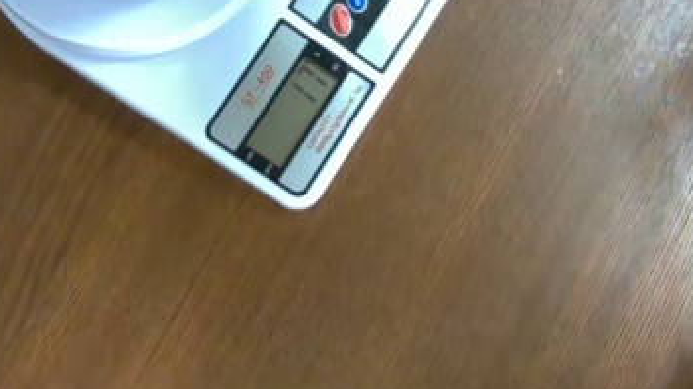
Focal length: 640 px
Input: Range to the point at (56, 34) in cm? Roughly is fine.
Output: 28
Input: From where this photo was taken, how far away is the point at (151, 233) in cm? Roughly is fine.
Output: 31
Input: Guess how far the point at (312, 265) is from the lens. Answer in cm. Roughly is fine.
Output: 32
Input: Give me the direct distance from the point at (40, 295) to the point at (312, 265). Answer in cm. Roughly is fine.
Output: 13
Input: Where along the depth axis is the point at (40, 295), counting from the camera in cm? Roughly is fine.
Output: 30
